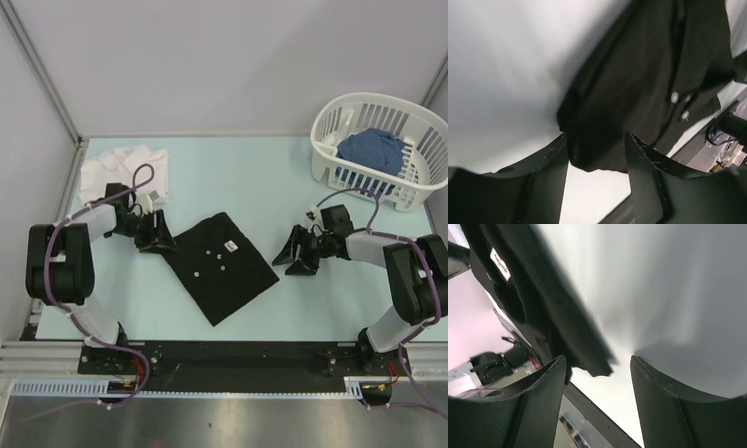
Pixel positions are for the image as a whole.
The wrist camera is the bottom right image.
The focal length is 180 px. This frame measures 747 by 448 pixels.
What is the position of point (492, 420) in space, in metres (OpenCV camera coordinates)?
(-0.031, 0.025, 0.052)

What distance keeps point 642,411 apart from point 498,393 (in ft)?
0.258

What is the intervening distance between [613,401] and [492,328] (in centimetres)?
69.7

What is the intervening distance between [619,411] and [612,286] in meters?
0.196

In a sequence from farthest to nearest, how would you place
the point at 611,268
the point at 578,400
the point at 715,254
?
the point at 578,400 → the point at 611,268 → the point at 715,254

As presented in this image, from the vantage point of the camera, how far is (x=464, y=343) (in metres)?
0.706

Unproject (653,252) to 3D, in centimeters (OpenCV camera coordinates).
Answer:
(2.9, -4.4, 9.5)

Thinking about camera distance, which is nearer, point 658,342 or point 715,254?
point 715,254

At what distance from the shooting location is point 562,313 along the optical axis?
0.181m

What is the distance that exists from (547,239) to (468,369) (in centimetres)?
45.0

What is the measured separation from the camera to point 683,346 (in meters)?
0.113

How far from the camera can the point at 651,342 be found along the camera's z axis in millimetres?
133

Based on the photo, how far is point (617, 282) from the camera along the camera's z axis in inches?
5.00

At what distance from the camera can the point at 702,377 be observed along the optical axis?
115 millimetres

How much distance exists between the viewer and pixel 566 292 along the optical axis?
7.34 inches

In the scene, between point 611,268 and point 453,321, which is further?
point 453,321

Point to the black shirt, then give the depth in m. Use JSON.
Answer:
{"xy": [536, 312], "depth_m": 0.204}

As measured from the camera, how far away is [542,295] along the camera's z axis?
18.1 centimetres
